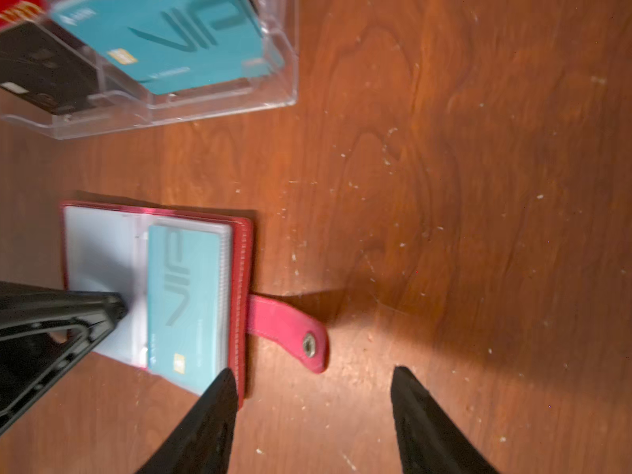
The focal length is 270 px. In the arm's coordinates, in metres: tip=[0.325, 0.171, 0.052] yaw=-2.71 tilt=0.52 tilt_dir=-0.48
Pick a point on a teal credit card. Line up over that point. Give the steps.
Teal credit card: pixel (188, 285)
Going straight down, the gripper lands at: (340, 331)
Gap right in the picture: about -0.086 m
Gap up in the picture: about 0.018 m
Picture right, in the arm's axes = (cos(yaw), sin(yaw)) = (cos(-2.71), sin(-2.71)) = (-0.908, -0.418)
Picture up, in the arm's axes = (-sin(yaw), cos(yaw)) = (0.418, -0.908)
Move = gap right * picture right + gap up * picture up = -0.086 * (-0.908, -0.418) + 0.018 * (0.418, -0.908) = (0.086, 0.020) m
Target = tip + move = (0.325, 0.171) + (0.086, 0.020) = (0.411, 0.191) m
Distance to move = sqrt(0.086^2 + 0.020^2) = 0.088 m
Lined up to begin with (within 0.02 m)? 0.088 >= 0.02, so no
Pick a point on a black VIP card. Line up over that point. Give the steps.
Black VIP card: pixel (22, 60)
Going straight down, the gripper lands at: (340, 331)
Gap right in the picture: about -0.165 m
Gap up in the picture: about 0.133 m
Picture right, in the arm's axes = (cos(yaw), sin(yaw)) = (cos(-2.71), sin(-2.71)) = (-0.908, -0.418)
Picture up, in the arm's axes = (-sin(yaw), cos(yaw)) = (0.418, -0.908)
Move = gap right * picture right + gap up * picture up = -0.165 * (-0.908, -0.418) + 0.133 * (0.418, -0.908) = (0.205, -0.052) m
Target = tip + move = (0.325, 0.171) + (0.205, -0.052) = (0.530, 0.119) m
Distance to move = sqrt(0.205^2 + (-0.052)^2) = 0.211 m
Lined up to begin with (within 0.02 m)? 0.211 >= 0.02, so no
